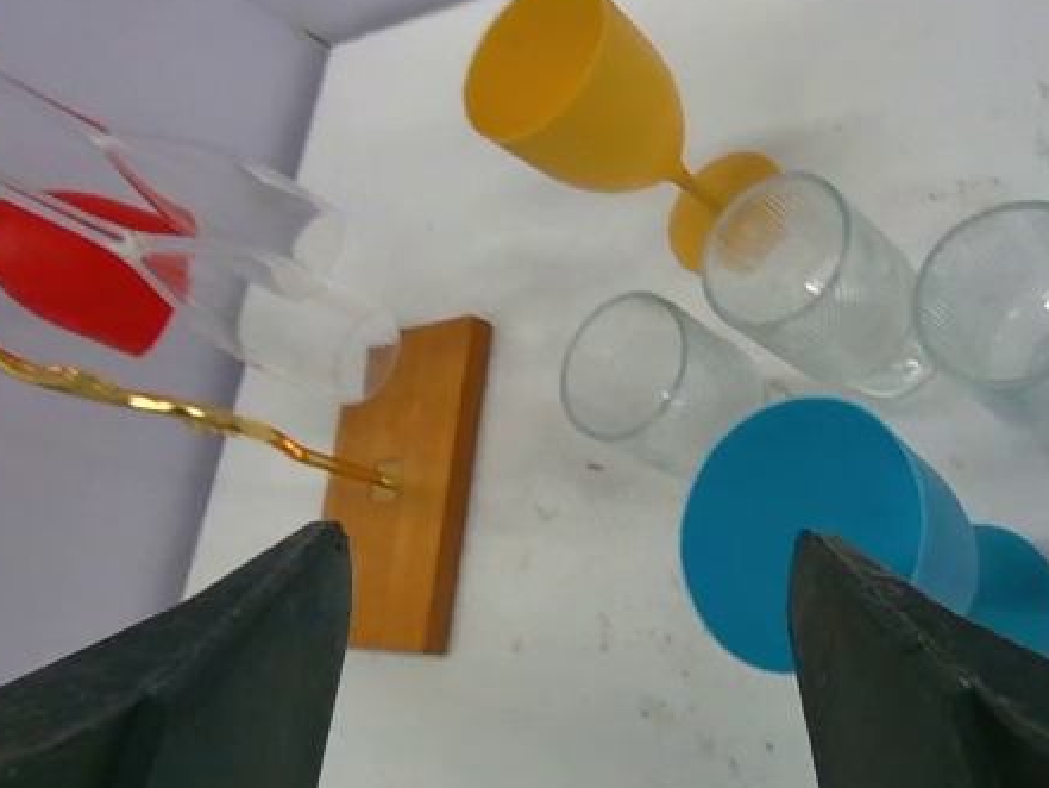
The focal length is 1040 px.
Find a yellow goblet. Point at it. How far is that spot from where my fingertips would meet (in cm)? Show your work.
Where the fingertips would meet: pixel (566, 546), depth ≈ 14.9 cm
Yellow goblet: pixel (576, 113), depth ≈ 43.9 cm
Ahead = object depth - fingertip depth = 43.9 - 14.9 = 29.0 cm
Right of the fingertips ≈ -0.1 cm
Down from the fingertips ≈ -14.9 cm
Total distance = √(ahead² + right² + down²) = √(29.0² + (-0.1)² + (-14.9)²) = 32.6 cm
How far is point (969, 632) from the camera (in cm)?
10.4
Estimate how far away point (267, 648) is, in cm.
10.9
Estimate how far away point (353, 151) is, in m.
0.844
